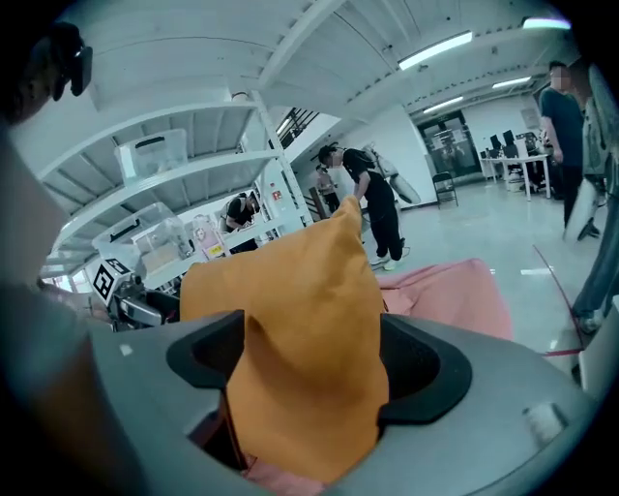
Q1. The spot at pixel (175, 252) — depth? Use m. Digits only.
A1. 0.541

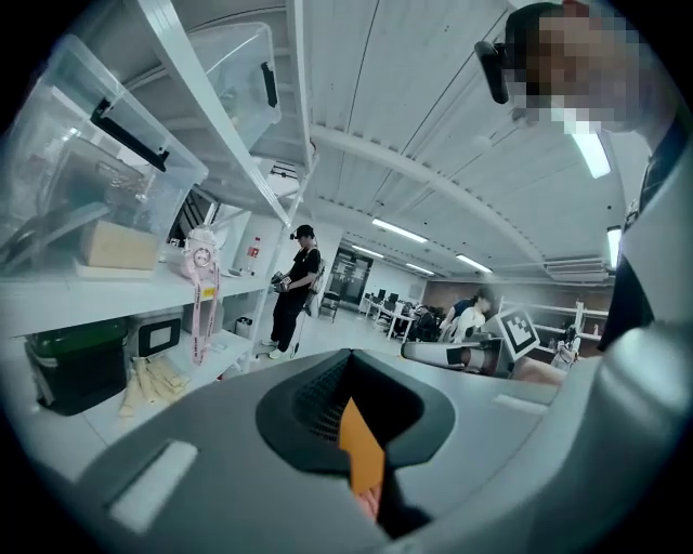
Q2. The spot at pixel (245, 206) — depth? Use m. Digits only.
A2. 0.902

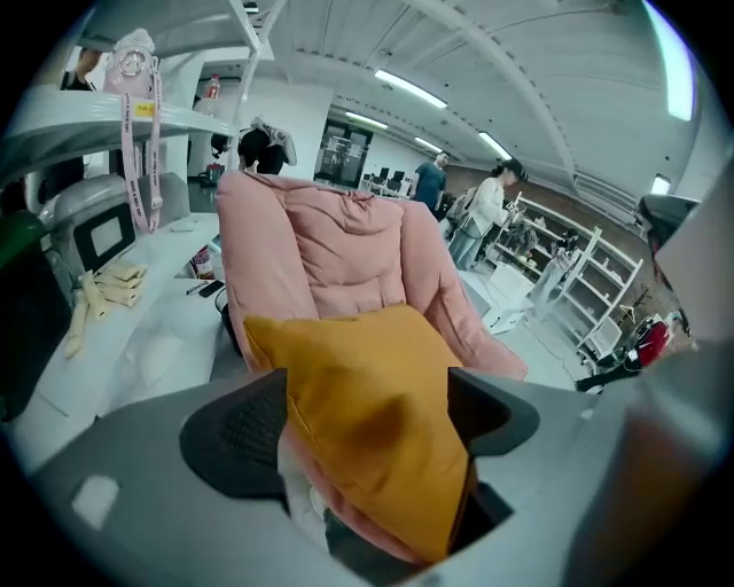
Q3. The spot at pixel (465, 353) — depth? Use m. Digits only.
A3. 0.487

